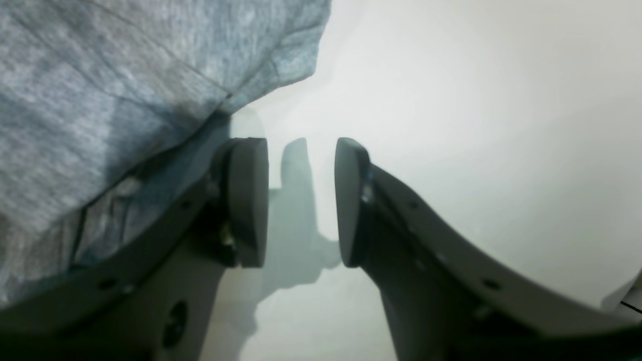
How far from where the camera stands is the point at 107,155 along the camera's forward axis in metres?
0.088

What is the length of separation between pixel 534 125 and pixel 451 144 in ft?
0.204

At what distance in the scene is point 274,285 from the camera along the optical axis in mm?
179

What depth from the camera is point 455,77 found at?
160 mm

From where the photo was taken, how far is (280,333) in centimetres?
19.4

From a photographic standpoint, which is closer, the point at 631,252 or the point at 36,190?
the point at 36,190

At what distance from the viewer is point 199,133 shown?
0.134 m

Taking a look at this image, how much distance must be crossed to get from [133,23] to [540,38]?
7.72 inches

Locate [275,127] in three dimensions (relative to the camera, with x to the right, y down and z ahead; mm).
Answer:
(-22, -26, 145)

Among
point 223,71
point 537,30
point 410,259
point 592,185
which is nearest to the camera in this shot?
point 410,259

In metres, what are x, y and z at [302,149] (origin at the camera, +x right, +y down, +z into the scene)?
(-0.009, -0.016, 0.153)

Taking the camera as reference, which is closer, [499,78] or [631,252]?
[499,78]

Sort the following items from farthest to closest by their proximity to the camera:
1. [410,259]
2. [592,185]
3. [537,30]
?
[592,185] → [537,30] → [410,259]

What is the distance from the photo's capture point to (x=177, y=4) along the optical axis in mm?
92

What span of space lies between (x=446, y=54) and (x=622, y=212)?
0.227 meters

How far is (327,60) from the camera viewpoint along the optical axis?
0.456ft

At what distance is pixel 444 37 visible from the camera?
151 millimetres

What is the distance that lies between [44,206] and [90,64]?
0.154 feet

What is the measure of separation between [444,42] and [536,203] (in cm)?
14.6

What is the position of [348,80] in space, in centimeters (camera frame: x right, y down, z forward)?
(1.3, -4.8, 14.5)

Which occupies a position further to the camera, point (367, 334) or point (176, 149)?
point (367, 334)

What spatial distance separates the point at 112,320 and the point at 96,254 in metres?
0.111

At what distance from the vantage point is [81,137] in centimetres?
8.7
